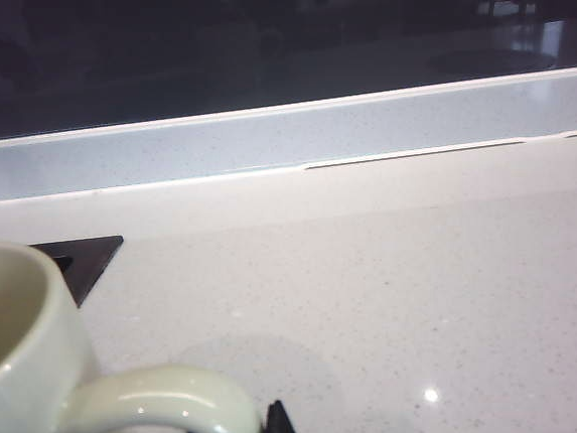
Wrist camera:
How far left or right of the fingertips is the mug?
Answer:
left by 3.6 centimeters
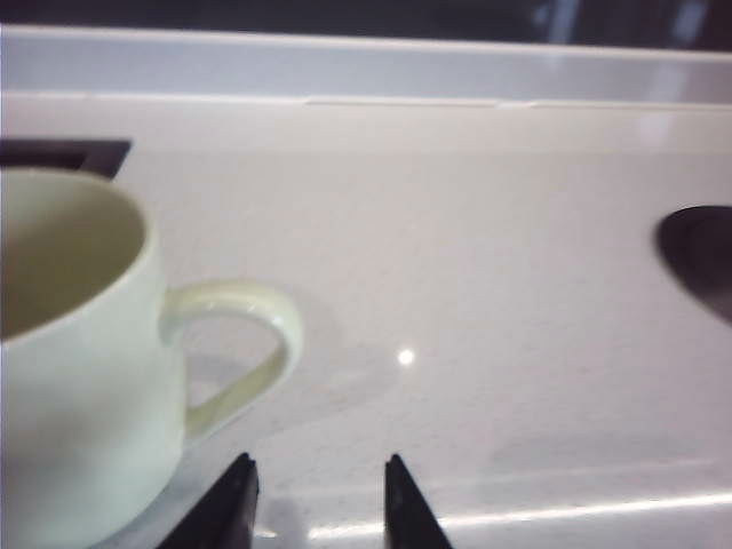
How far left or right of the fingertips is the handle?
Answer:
left by 2.6 centimeters
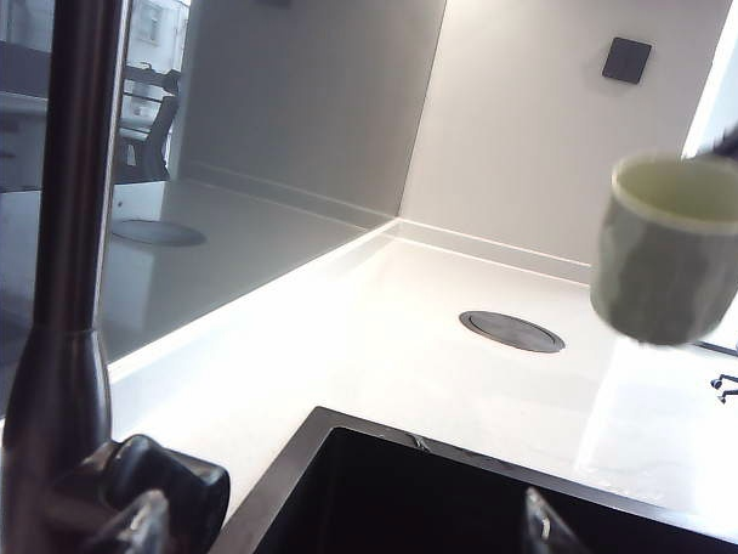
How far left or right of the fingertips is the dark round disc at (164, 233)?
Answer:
left by 17.4 centimeters
